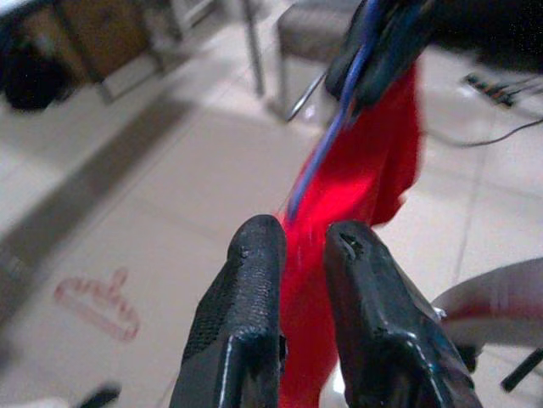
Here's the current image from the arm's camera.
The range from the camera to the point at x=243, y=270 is 6.8cm.
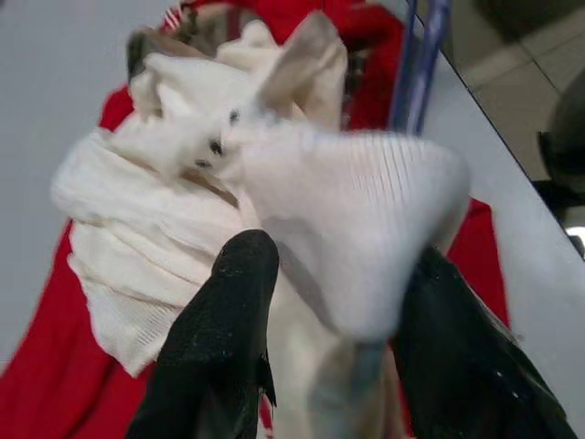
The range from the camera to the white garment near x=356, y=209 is 7.6cm.
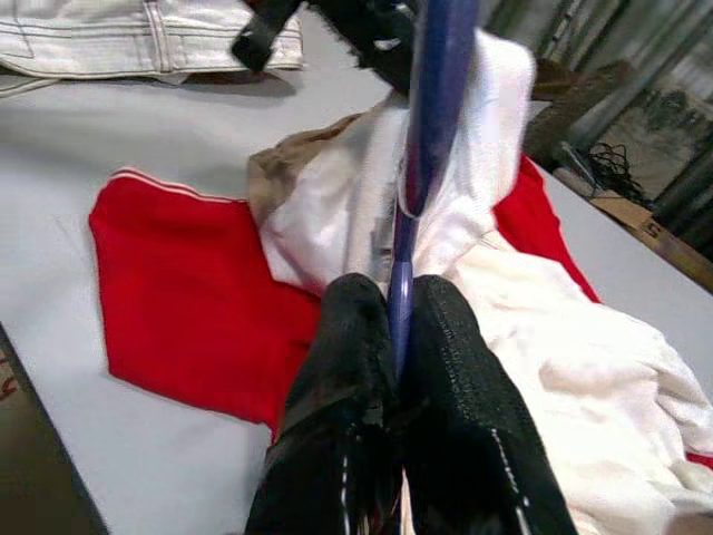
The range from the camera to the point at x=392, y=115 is 21.6cm.
